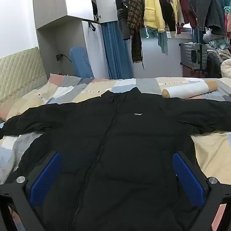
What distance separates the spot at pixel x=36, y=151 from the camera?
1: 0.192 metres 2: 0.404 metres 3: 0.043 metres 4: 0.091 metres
2
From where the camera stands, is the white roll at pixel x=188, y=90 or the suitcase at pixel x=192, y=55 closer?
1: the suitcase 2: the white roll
2
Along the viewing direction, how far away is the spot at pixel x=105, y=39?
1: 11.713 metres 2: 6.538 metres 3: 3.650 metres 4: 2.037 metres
4
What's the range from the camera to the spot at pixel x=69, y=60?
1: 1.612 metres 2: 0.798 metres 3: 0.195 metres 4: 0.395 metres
1
